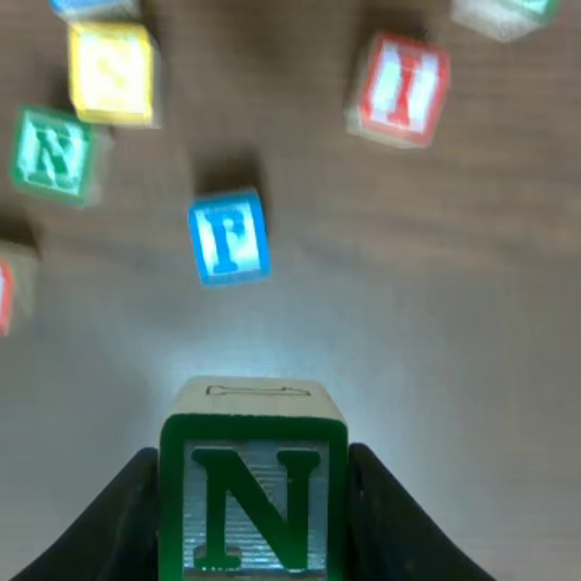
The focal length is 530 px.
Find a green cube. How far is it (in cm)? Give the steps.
Pixel: (255, 430)
Edge pixels: (160, 479), (344, 479)
Span in pixels = 344 - 160 = 184 px
Physical span: about 2.8 cm
Depth = focal length * physical span / span in pixels = 530 * 2.8 / 184 = 8.1 cm
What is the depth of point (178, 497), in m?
0.08
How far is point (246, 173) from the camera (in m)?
0.24
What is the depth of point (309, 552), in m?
0.08
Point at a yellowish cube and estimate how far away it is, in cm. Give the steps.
Pixel: (115, 58)
Edge pixels: (71, 75), (155, 75)
Span in pixels = 155 - 71 = 84 px
Physical span: about 3.2 cm
Depth = focal length * physical span / span in pixels = 530 * 3.2 / 84 = 20.2 cm
